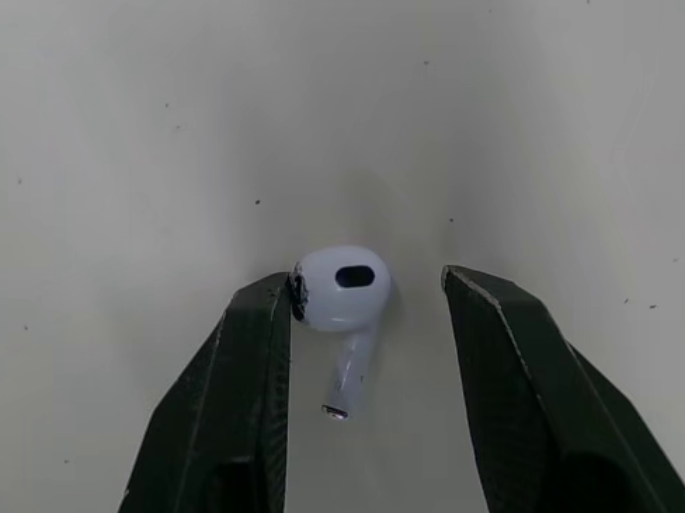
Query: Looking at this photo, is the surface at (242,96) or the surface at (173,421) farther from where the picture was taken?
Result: the surface at (242,96)
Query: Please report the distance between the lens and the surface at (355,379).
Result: about 10.4 centimeters
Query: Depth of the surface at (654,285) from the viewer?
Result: about 11.5 centimeters
